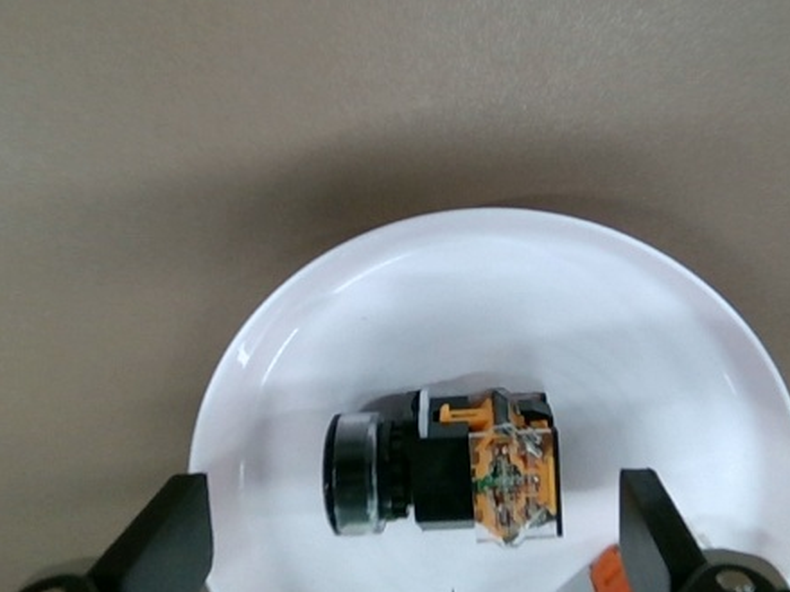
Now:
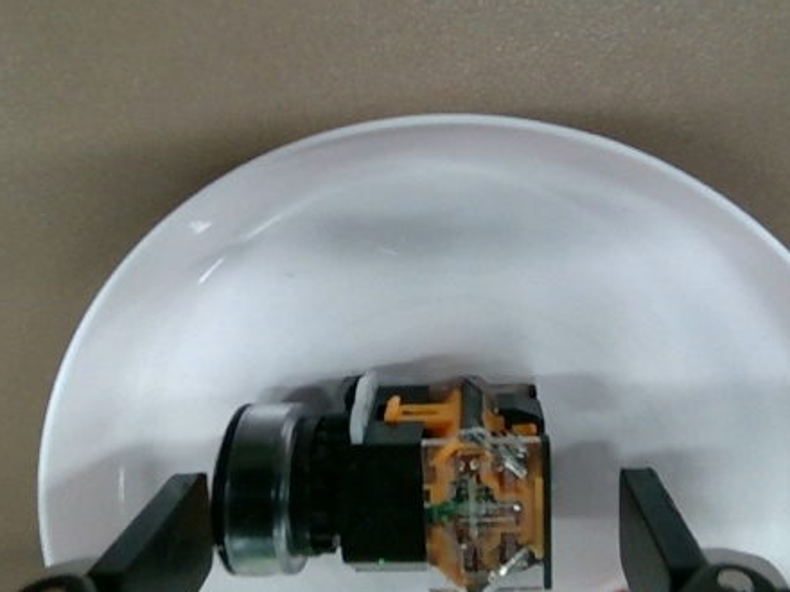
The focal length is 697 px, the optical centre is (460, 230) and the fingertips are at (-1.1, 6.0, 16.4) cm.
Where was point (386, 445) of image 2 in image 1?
[443, 438]
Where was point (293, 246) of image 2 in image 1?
[365, 298]
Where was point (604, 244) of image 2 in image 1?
[590, 289]
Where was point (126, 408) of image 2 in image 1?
[248, 417]
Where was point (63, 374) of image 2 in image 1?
[209, 393]
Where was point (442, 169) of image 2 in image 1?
[472, 241]
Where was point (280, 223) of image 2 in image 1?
[356, 282]
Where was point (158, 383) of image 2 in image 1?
[270, 399]
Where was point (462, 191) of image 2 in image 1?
[487, 255]
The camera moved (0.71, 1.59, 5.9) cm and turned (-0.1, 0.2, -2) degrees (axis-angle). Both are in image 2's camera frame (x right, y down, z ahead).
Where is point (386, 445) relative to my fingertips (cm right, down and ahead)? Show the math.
Same point in image 1: (443, 438)
Lens distortion: small
Without the rotation = (443, 438) rotated by (0.1, -0.2, 2) degrees = (433, 436)
Parallax in x = 433 - 386 = 47 px
Pixels from centre = 433 - 460 = -27 px
Depth = (focal length * move right - pixels from centre * move ahead) / parallax = (697 * 0.71 - (-27) * 5.9) / 47 = (494.87 - (-159.3)) / 47 = 654.17 / 47 = 13.9 cm
Right of the camera = (x - centre x) * depth / focal length = (386 - 460) * 13.9 / 697 = -1.5 cm
Down from the camera = (y - centre y) * depth / focal length = (445 - 230) * 13.9 / 697 = 4.3 cm
Offset = (right, down, depth) - fingertips = (-1.5, 4.3, 13.9) - (-1.1, 6.0, 16.4) = (-0.4, -1.7, -2.5) cm
Would the fingertips close on that exact spot? no
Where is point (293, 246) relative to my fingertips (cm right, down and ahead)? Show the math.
Same point in image 1: (365, 298)
Lens distortion: small
Without the rotation = (365, 298) rotated by (0.1, -0.2, 2) degrees = (360, 293)
Parallax in x = 360 - 293 = 67 px
Pixels from centre = 360 - 460 = -100 px
Depth = (focal length * move right - pixels from centre * move ahead) / parallax = (697 * 0.71 - (-100) * 5.9) / 67 = (494.87 - (-590)) / 67 = 1084.87 / 67 = 16.2 cm
Right of the camera = (x - centre x) * depth / focal length = (293 - 460) * 16.2 / 697 = -3.9 cm
Down from the camera = (y - centre y) * depth / focal length = (246 - 230) * 16.2 / 697 = 0.4 cm
Offset = (right, down, depth) - fingertips = (-3.9, 0.4, 16.2) - (-1.1, 6.0, 16.4) = (-2.8, -5.6, -0.2) cm
Would the fingertips close on that exact spot? no
